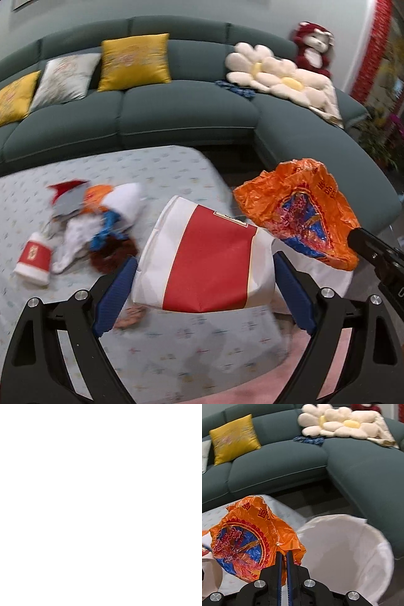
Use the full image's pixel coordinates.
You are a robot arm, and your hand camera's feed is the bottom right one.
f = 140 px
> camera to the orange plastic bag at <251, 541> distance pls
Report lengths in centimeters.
14.1
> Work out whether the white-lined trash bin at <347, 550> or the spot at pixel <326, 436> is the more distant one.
spot at pixel <326, 436>
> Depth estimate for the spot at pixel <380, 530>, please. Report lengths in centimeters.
50.6
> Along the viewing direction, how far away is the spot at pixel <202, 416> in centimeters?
102.3
